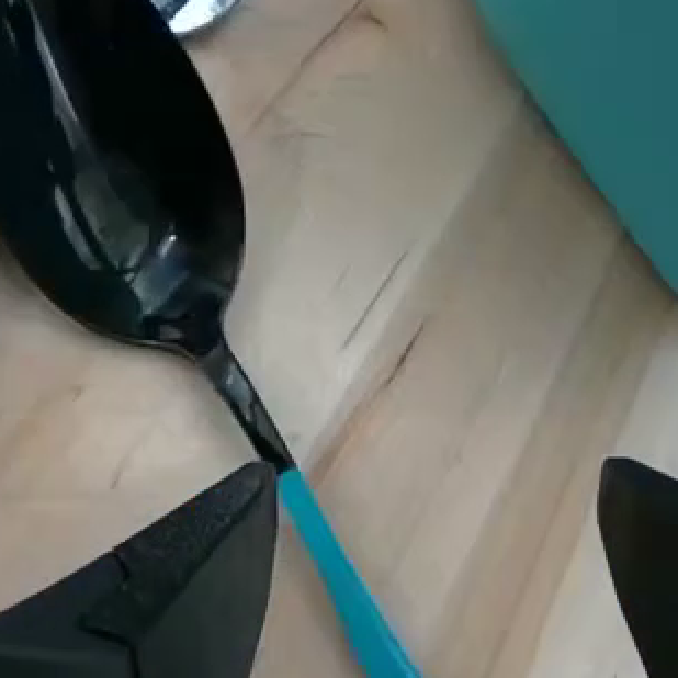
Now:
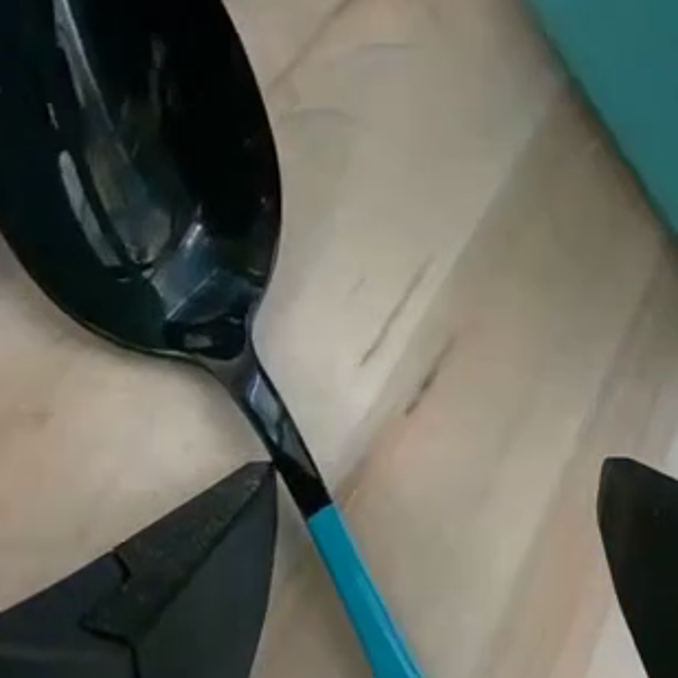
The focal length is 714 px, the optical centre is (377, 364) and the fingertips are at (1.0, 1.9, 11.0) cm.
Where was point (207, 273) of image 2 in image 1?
[179, 275]
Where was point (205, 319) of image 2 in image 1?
[177, 313]
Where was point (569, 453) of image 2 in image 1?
[530, 427]
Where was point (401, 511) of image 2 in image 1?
[375, 478]
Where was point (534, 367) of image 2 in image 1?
[499, 348]
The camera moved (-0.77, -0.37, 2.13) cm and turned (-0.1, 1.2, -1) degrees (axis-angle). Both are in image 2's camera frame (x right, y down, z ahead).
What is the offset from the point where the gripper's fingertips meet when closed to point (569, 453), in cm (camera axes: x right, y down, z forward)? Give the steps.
Same point in image 1: (530, 427)
Lens distortion: small
Without the rotation = (530, 427) rotated by (0.1, -1.2, 1) degrees = (513, 428)
Shift in x = 513 − 569 = -56 px
Pixels from centre = 513 − 377 = 136 px
Depth = (focal length × move right − pixels from centre × move ahead) ÷ shift = (714 × (-0.77) − 136 × 2.13) ÷ (-56) = (-549.78 − 289.68) ÷ (-56) = -839.46 ÷ (-56) = 15.0 cm
Right of the camera = (x − centre x) × depth ÷ focal length = (569 − 377) × 15.0 ÷ 714 = 4.0 cm
Down from the camera = (y − centre y) × depth ÷ focal length = (453 − 364) × 15.0 ÷ 714 = 1.9 cm
Offset = (right, down, depth) − fingertips = (4.0, 1.9, 15.0) − (1.0, 1.9, 11.0) = (3.0, 0.0, 4.0) cm
If I closed now, would that point be between the fingertips? no
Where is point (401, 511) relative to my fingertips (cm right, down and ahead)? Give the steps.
Same point in image 1: (375, 478)
Lens distortion: small
Without the rotation = (375, 478) rotated by (0.1, -1.2, 1) degrees = (358, 477)
Shift in x = 358 − 401 = -43 px
Pixels from centre = 358 − 377 = -19 px
Depth = (focal length × move right − pixels from centre × move ahead) ÷ shift = (714 × (-0.77) − (-19) × 2.13) ÷ (-43) = (-549.78 − (-40.47)) ÷ (-43) = -509.31 ÷ (-43) = 11.8 cm
Right of the camera = (x − centre x) × depth ÷ focal length = (401 − 377) × 11.8 ÷ 714 = 0.4 cm
Down from the camera = (y − centre y) × depth ÷ focal length = (511 − 364) × 11.8 ÷ 714 = 2.4 cm
Offset = (right, down, depth) − fingertips = (0.4, 2.4, 11.8) − (1.0, 1.9, 11.0) = (-0.6, 0.5, 0.8) cm
If I closed now, would that point be between the fingertips? maybe
